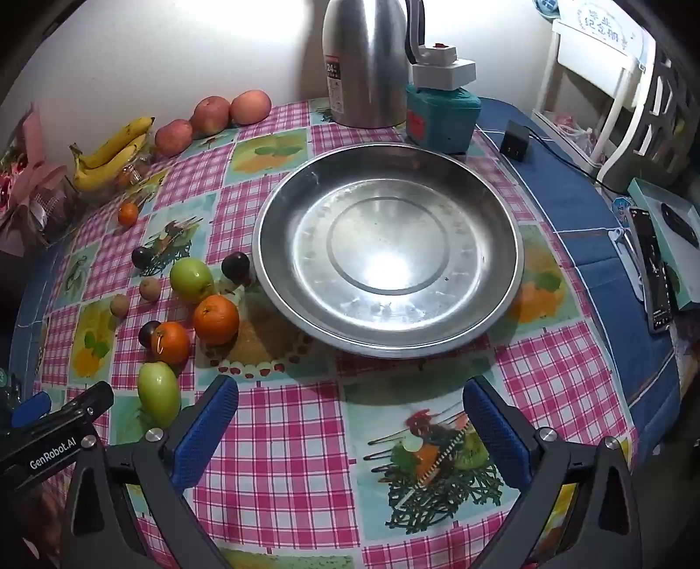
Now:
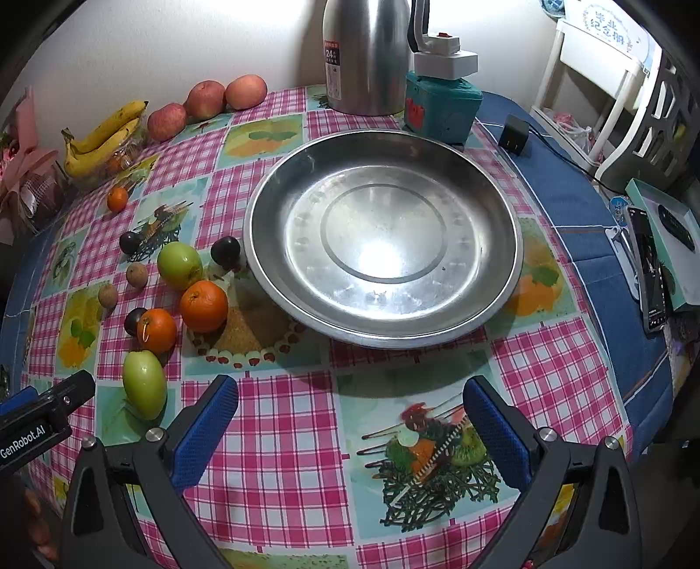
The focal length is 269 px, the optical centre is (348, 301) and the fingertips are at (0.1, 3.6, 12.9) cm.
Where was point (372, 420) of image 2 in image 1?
[378, 427]
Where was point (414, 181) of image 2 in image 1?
[416, 193]
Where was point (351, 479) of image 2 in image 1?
[358, 483]
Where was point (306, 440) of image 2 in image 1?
[314, 446]
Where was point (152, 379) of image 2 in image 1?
[166, 389]
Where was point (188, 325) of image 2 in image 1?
[201, 338]
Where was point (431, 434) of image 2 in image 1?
[434, 439]
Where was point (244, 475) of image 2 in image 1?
[255, 479]
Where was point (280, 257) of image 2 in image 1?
[288, 271]
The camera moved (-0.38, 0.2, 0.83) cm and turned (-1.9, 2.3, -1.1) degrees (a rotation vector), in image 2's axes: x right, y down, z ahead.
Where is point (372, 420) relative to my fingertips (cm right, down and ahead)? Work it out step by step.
Same point in image 1: (378, 427)
Lens distortion: small
Corrected for the turn = (378, 427) rotated by (1.9, -2.3, 1.1) degrees = (364, 416)
Disparity in x = 364 - 372 = -8 px, too small to triangulate
Depth by eye ≈ 16.3 cm
Right of the camera ≈ 1.6 cm
Down from the camera ≈ 7.8 cm
Offset = (right, down, depth) - fingertips = (1.6, 7.8, 16.3) - (0.1, 3.6, 12.9) = (1.5, 4.2, 3.4) cm
Between the fingers? no
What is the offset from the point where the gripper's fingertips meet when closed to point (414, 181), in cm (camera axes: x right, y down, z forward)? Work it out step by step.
Same point in image 1: (416, 193)
Lens distortion: small
Corrected for the turn = (416, 193) rotated by (1.9, -2.3, 1.1) degrees = (408, 185)
Disparity in x = 408 - 414 = -6 px, too small to triangulate
Depth by eye ≈ 25.6 cm
Right of the camera ≈ 6.8 cm
Down from the camera ≈ -12.6 cm
Offset = (right, down, depth) - fingertips = (6.8, -12.6, 25.6) - (0.1, 3.6, 12.9) = (6.7, -16.2, 12.7) cm
Between the fingers? no
